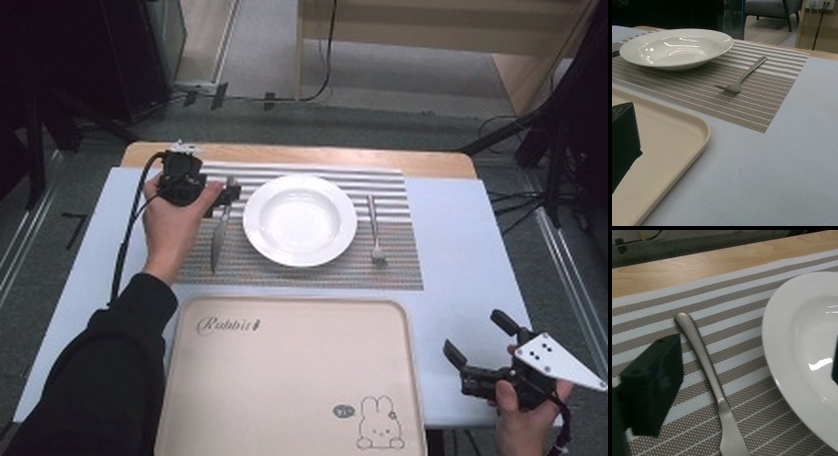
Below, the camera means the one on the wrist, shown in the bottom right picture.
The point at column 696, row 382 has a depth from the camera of 0.19m.
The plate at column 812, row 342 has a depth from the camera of 0.22m.
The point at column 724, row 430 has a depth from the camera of 0.17m.
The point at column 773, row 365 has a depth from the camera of 0.17m.
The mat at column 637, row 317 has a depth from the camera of 0.22m.
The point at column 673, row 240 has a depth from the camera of 1.46m.
